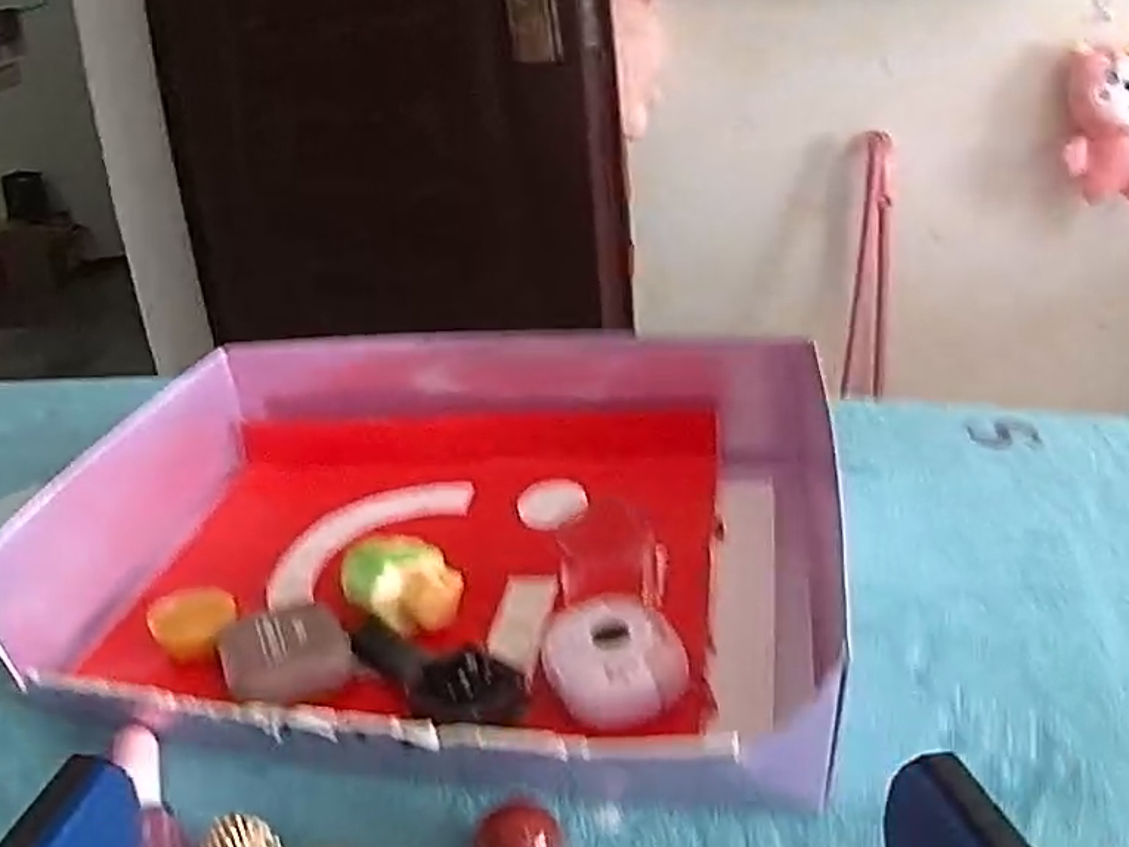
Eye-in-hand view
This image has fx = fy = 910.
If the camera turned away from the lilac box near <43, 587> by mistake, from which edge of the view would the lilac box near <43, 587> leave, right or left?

left

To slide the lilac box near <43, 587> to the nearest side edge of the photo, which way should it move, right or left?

left

